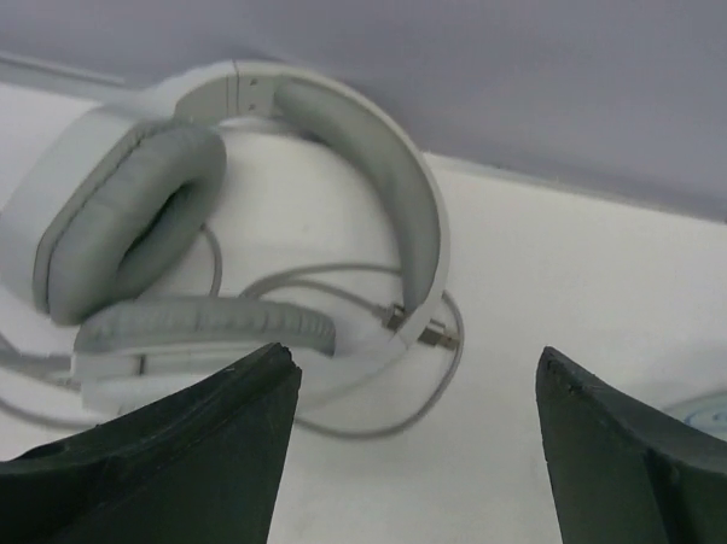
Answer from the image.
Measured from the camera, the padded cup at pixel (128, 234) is 22.5 cm away.
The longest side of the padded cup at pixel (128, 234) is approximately 11.2 cm.
